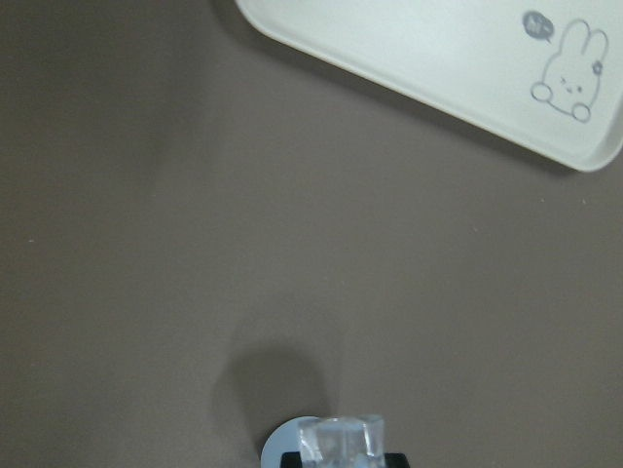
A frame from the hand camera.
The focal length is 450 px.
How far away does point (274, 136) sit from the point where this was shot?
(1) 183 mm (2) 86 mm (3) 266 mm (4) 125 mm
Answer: (3)
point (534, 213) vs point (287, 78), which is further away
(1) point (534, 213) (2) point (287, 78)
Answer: (1)
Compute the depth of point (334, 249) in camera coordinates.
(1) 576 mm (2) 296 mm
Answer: (2)
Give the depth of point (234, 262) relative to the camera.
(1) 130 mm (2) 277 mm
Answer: (2)
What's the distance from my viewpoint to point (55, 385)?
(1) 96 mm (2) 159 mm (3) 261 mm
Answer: (3)
